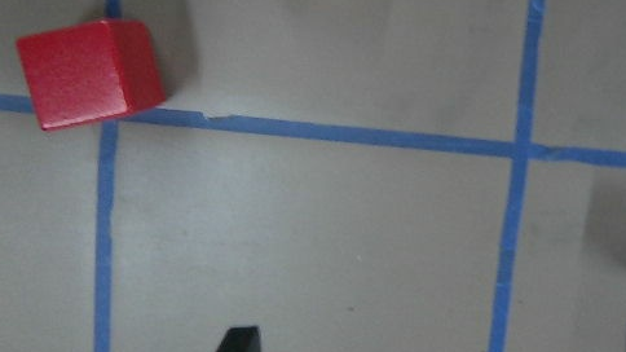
(1) how far r the fingers from the red block at (89, 73)
I need it in inches. Roughly is fine.
Solution: 9 inches
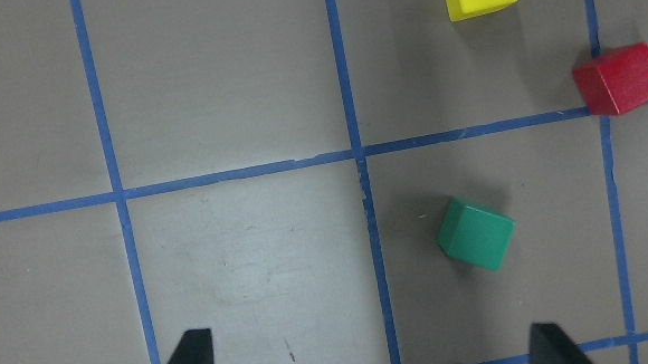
(2) how far r the fingers from the red block at (620, 79)
I need it in inches. Roughly is fine.
Solution: 16 inches
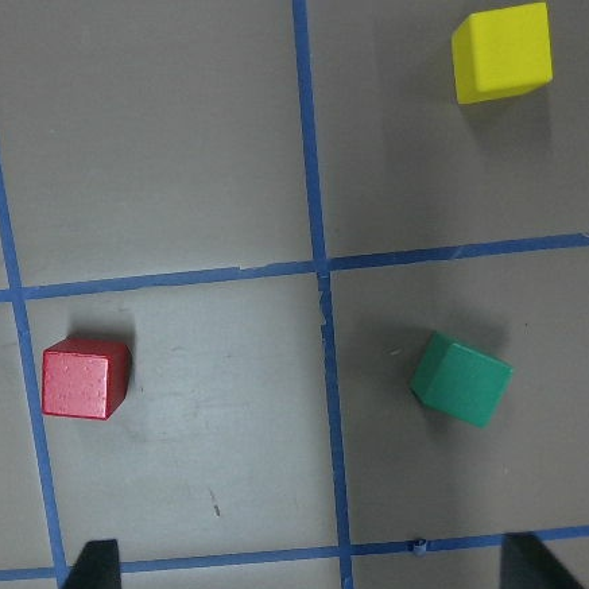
(3) how far r the fingers from the red block at (84, 378)
I need it in inches. Roughly is fine.
Solution: 13 inches
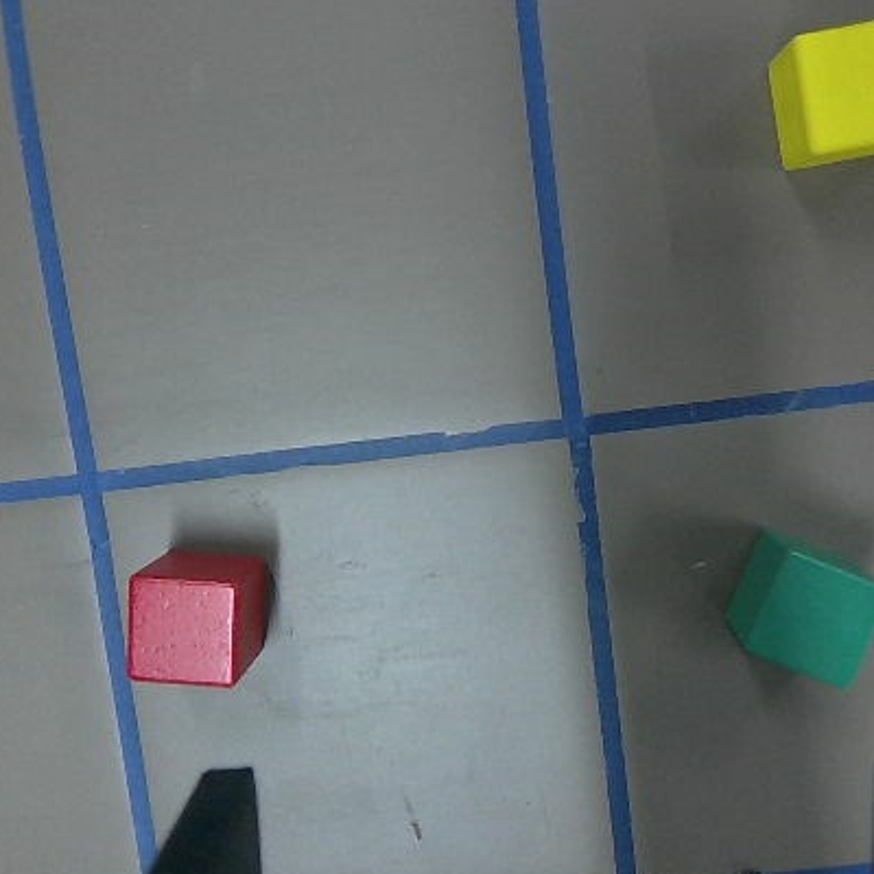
(4) how far r the fingers from the red block at (199, 604)
I need it in inches. Roughly is fine.
Solution: 13 inches
